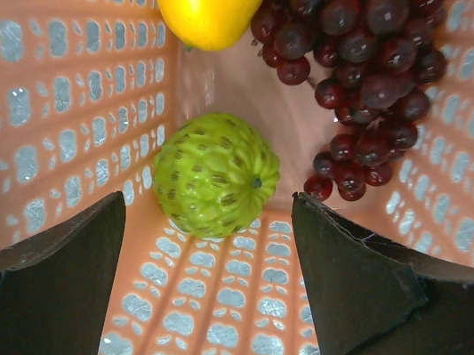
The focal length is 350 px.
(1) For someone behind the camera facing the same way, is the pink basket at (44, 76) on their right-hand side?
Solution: no
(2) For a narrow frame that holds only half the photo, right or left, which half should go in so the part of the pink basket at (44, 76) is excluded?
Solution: right
